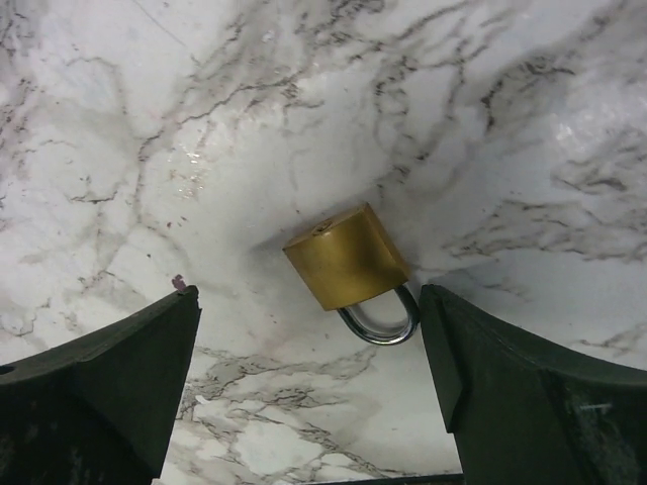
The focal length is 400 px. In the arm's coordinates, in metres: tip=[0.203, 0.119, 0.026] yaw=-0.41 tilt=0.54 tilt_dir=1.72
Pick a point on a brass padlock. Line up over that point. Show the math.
Brass padlock: at (347, 258)
Where the gripper would land: (312, 295)
Offset right in the picture ~ 0.014 m
Offset up in the picture ~ 0.019 m
Picture right, in the arm's axes = (cos(yaw), sin(yaw)) = (cos(-0.41), sin(-0.41)) = (0.917, -0.399)
Picture up, in the arm's axes = (-sin(yaw), cos(yaw)) = (0.399, 0.917)
Move = offset right * picture right + offset up * picture up = 0.014 * (0.917, -0.399) + 0.019 * (0.399, 0.917) = (0.020, 0.012) m
Target = tip + move = (0.203, 0.119) + (0.020, 0.012) = (0.223, 0.131) m
Distance to move = sqrt(0.020**2 + 0.012**2) = 0.023 m
Lined up already (within 0.02 m)? 0.023 >= 0.02, so no
